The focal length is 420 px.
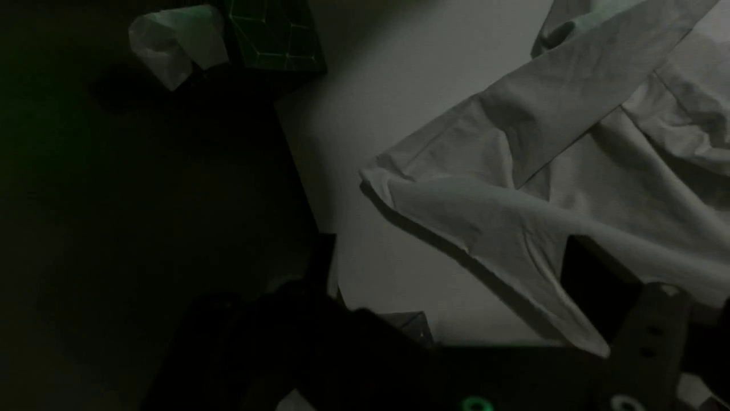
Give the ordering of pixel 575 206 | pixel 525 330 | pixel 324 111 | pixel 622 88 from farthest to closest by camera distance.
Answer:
pixel 324 111 > pixel 525 330 > pixel 575 206 > pixel 622 88

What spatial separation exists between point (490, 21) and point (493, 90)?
0.081 meters

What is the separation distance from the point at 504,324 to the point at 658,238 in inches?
7.56

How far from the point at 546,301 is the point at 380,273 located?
212 millimetres

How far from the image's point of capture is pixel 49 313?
14.12 inches

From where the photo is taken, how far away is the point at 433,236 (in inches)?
19.91

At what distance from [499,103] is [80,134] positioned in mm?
402

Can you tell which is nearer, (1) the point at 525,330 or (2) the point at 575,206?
(2) the point at 575,206

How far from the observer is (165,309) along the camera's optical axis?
0.432m

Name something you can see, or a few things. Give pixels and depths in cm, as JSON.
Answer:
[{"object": "towel", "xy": [468, 214], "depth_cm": 43.0}]

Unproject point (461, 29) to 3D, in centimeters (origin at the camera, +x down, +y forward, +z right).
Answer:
(-18.1, 42.5, 9.5)

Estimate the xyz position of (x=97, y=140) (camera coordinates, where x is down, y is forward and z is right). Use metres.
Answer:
(-0.067, 0.419, -0.270)

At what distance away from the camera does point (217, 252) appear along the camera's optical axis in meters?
0.490

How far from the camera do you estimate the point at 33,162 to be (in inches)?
14.73

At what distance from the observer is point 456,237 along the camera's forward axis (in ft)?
1.485

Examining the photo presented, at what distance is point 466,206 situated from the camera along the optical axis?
1.396ft

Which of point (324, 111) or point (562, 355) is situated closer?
point (562, 355)

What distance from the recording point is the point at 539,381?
0.085 meters
